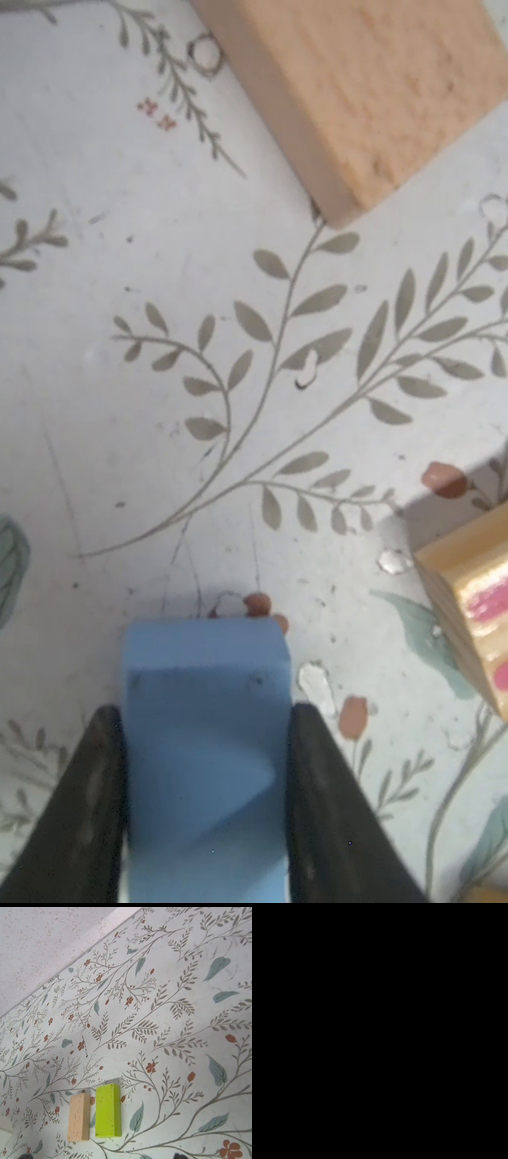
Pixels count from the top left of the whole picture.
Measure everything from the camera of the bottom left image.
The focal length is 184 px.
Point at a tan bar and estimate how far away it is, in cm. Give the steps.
Position in the image: (78, 1119)
Endpoints: (68, 1116), (90, 1117)
Apparent span = sqrt((90 - 68)^2 + (1117 - 1116)^2) = 22 px
Real span: about 3.2 cm
Depth = focal length * real span / apparent span = 184 * 3.2 / 22 = 26.8 cm
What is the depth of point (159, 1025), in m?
0.238
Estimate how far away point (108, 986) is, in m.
0.332
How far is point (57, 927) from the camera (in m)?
0.433
